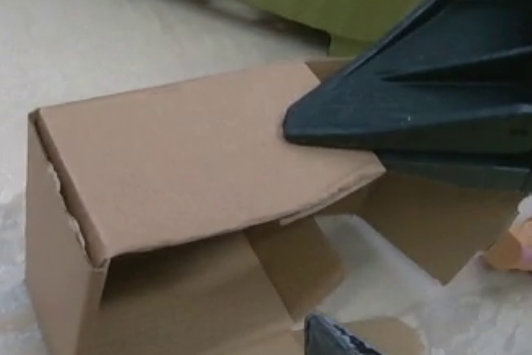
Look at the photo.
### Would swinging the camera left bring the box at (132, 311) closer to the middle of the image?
yes

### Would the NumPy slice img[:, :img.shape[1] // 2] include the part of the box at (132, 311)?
yes

